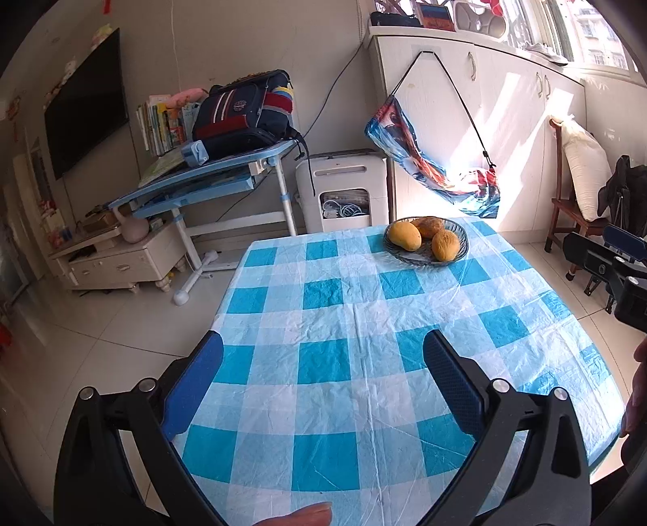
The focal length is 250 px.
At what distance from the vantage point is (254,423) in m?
0.196

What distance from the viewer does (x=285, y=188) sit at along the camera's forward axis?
0.996 metres

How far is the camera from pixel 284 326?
30.4 cm

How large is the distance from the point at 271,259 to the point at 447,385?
1.265 ft

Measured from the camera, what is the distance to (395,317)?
288 mm

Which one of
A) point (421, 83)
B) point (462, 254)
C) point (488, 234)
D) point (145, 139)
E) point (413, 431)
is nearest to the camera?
point (413, 431)

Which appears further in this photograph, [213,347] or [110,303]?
[110,303]

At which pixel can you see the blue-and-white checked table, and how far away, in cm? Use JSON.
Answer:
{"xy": [323, 291], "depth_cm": 34.8}

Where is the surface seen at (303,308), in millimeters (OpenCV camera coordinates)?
(-25, 60, 328)

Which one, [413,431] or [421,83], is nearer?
[413,431]

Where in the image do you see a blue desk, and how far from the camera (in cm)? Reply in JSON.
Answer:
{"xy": [210, 169], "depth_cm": 65.3}

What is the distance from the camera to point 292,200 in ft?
3.574

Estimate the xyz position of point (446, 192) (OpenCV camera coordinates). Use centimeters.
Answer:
(48.1, -27.2, 85.5)

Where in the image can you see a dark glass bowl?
[423,256]

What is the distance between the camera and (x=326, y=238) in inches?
18.52

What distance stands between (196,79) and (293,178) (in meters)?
0.772

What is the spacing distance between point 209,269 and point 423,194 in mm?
1136

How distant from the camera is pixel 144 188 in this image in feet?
2.313

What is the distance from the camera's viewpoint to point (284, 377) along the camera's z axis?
24.1cm

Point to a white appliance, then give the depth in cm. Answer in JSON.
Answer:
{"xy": [343, 194], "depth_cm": 99.8}

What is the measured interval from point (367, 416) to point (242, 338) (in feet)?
0.586
